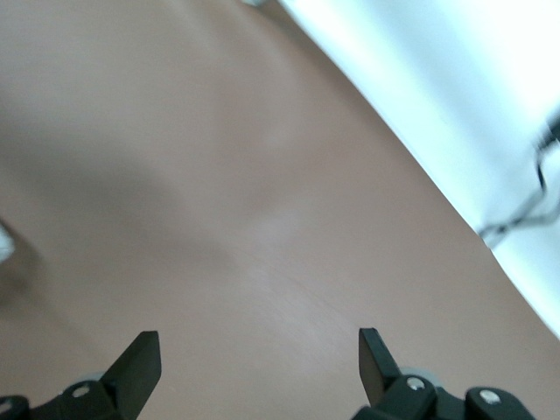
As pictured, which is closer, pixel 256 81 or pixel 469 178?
pixel 256 81

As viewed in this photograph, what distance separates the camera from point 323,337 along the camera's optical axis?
0.41 metres

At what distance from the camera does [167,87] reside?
382 millimetres

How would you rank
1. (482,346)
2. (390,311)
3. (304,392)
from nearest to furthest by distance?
(304,392) → (390,311) → (482,346)

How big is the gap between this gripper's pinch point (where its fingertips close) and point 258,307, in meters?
0.24

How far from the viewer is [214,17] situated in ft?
1.31

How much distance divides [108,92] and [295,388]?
39.8cm

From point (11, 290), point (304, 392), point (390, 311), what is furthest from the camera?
point (390, 311)

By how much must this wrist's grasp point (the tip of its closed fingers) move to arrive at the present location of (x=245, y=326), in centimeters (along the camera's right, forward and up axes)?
(-3.1, 22.5, -7.3)

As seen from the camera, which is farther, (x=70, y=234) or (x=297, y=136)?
(x=297, y=136)

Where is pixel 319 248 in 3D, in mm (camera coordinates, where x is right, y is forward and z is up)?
(46, 415, -46)

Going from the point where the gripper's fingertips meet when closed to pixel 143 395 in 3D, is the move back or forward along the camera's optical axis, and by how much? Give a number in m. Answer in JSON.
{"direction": "back", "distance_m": 0.032}

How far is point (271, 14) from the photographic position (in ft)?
1.36

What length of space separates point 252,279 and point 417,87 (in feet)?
1.04

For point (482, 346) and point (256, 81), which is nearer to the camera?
point (256, 81)

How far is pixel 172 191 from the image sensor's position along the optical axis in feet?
1.24

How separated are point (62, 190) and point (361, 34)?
1.280 ft

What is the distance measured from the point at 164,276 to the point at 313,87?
288 millimetres

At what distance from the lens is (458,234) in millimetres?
464

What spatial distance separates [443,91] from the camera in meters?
0.42

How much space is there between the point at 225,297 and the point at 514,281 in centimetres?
40.9

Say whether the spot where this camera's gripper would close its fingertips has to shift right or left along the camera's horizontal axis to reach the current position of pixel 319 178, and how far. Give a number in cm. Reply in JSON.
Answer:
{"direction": "right", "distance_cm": 5.7}

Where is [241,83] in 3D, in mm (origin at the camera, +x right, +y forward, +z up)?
(-48, 403, 152)

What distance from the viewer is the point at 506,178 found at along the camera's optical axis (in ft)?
1.45

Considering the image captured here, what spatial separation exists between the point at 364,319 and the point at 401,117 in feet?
0.87

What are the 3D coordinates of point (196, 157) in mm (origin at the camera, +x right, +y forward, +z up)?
(-98, 386, 62)

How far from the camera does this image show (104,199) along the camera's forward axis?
1.182ft
